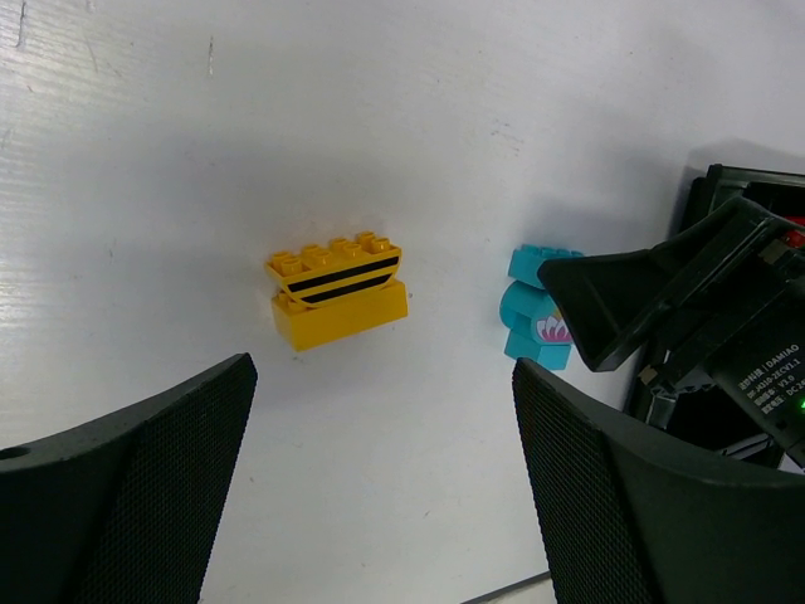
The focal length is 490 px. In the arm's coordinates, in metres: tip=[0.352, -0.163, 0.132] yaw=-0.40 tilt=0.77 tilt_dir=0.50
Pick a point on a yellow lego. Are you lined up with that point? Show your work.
Yellow lego: pixel (338, 291)
Spot straight below the gripper: (287, 291)
Error right in the picture ≈ 0.025 m
Error up in the picture ≈ -0.003 m
Picture right, in the arm's axes = (cos(yaw), sin(yaw)) = (cos(-0.40), sin(-0.40)) = (0.921, -0.389)
Picture up, in the arm's axes = (-sin(yaw), cos(yaw)) = (0.389, 0.921)
Move = error right * picture right + error up * picture up = 0.025 * (0.921, -0.389) + (-0.003) * (0.389, 0.921) = (0.022, -0.012) m
Target = tip + move = (0.352, -0.163) + (0.022, -0.012) = (0.374, -0.175) m
Length of the move = sqrt(0.022^2 + (-0.012)^2) = 0.025 m
Lined up (within 0.02 m)? 0.025 >= 0.02, so no
